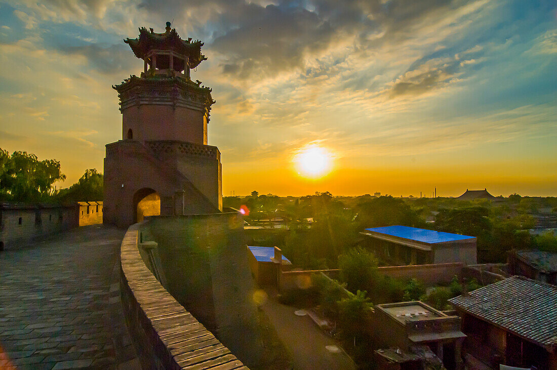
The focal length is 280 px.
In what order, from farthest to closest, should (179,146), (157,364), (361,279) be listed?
(361,279)
(179,146)
(157,364)

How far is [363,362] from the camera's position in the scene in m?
12.2

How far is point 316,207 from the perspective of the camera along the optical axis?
44.8 m

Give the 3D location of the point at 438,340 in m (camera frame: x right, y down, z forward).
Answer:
(6.24, 6.09, 10.91)

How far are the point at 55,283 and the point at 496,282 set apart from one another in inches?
748

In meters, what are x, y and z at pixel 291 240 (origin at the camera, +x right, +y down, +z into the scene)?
(1.34, 5.50, 27.86)

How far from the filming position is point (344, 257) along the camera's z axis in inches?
743

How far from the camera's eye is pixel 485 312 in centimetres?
1225

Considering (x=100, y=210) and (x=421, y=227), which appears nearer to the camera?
(x=100, y=210)

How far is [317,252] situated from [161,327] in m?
25.1

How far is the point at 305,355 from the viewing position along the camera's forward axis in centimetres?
1241

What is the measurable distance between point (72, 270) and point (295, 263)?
68.2ft

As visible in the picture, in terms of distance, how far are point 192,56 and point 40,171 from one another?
15729 mm

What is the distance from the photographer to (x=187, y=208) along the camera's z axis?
14.1 m

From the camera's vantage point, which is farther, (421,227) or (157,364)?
(421,227)

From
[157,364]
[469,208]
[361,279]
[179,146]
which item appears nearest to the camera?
[157,364]

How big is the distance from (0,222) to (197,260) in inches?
246

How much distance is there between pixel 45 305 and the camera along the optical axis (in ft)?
14.4

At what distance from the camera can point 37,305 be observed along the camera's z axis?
4410 mm

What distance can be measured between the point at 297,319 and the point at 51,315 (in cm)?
1384

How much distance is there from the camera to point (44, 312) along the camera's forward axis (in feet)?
13.7

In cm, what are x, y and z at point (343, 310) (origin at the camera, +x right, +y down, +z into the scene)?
(328, 630, 1409)

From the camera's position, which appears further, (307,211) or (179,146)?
(307,211)
